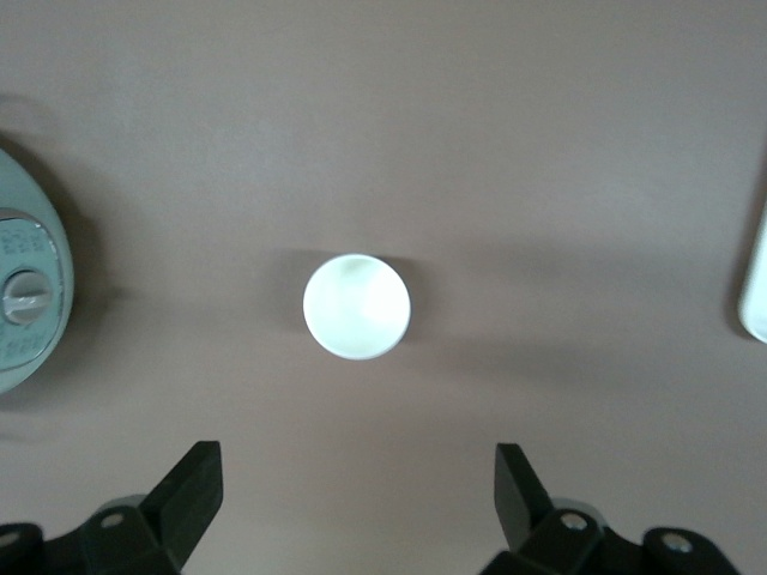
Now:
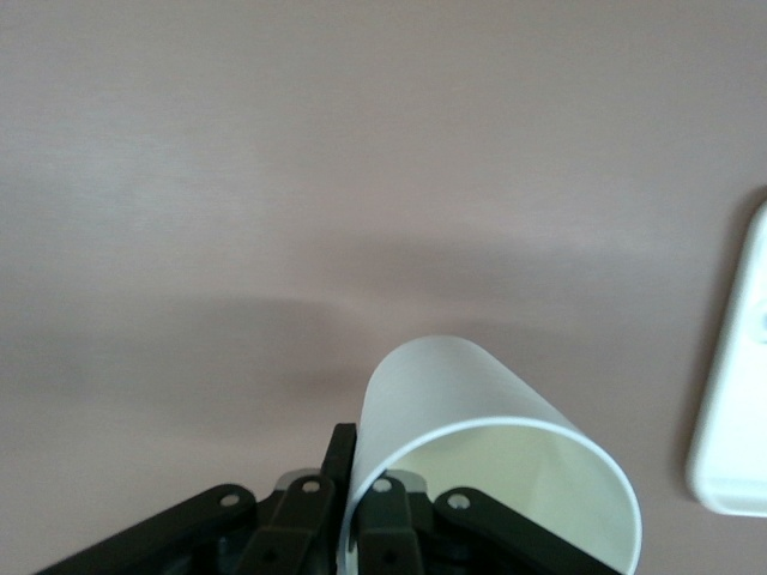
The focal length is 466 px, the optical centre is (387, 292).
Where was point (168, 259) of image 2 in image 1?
[370, 160]
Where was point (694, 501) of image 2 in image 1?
[745, 338]
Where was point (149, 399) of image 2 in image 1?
[357, 250]
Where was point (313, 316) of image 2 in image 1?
[459, 195]
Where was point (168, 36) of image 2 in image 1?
[371, 19]
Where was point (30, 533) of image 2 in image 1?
[290, 333]
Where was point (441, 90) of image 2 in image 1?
[545, 36]
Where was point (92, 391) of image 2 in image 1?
[325, 245]
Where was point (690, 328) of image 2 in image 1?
[741, 201]
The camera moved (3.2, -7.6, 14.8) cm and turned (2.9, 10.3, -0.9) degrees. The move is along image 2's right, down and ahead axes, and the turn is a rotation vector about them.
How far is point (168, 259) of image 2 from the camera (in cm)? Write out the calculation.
Same point in image 1: (370, 160)
Lens distortion: small
With the camera's turn undone = (370, 160) rotated by (-2.9, -10.3, 0.9) degrees = (287, 182)
Disparity in x = 287 - 168 = 119 px
Pixels from centre = 287 - 387 = -100 px
Depth = (focal length * move right - pixels from centre * move ahead) / disparity = (466 * 3.2 - (-100) * 14.8) / 119 = (1491.2 - (-1480)) / 119 = 2971.2 / 119 = 25.0 cm
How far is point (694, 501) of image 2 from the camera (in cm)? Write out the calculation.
Same point in image 1: (745, 338)
Lens distortion: small
With the camera's turn undone = (745, 338) rotated by (-2.9, -10.3, 0.9) degrees = (628, 360)
Disparity in y = 360 - 501 = -141 px
Pixels from centre = 360 - 292 = 68 px
Depth = (focal length * move down - pixels from centre * move ahead) / disparity = (466 * (-7.6) - 68 * 14.8) / (-141) = (-3541.6 - 1006.4) / (-141) = -4548 / (-141) = 32.3 cm
